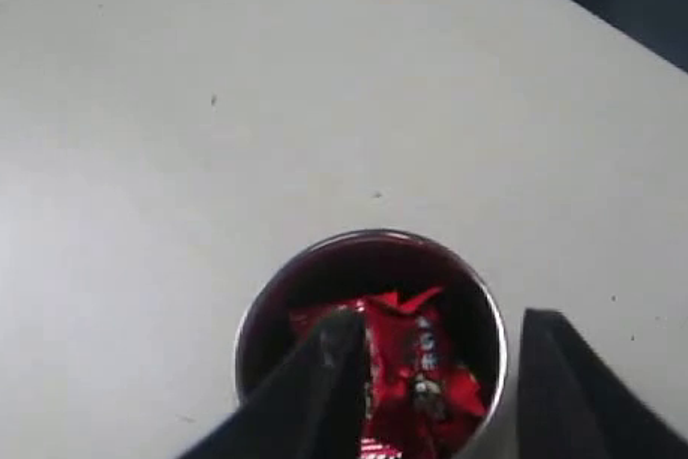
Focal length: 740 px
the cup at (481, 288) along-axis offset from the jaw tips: 2.5in
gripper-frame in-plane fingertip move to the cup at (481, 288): right by 0.4in and down by 0.9in
